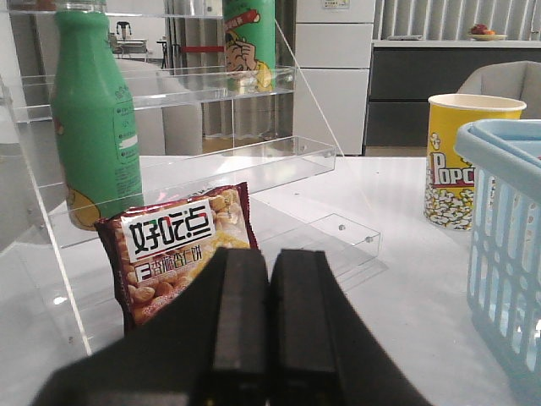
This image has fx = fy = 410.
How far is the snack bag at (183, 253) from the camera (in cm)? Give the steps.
Physical size ≈ 13.4 cm
Endpoints: (113, 274), (253, 234)
Apparent size = sqrt((253 - 113)^2 + (274 - 234)^2) = 146 px
Distance from the camera = focal length * physical size / apparent size = 410 * 13.4 / 146 = 37.6 cm
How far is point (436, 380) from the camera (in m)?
0.340
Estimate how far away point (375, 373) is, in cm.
6.9
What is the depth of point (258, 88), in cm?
53.4
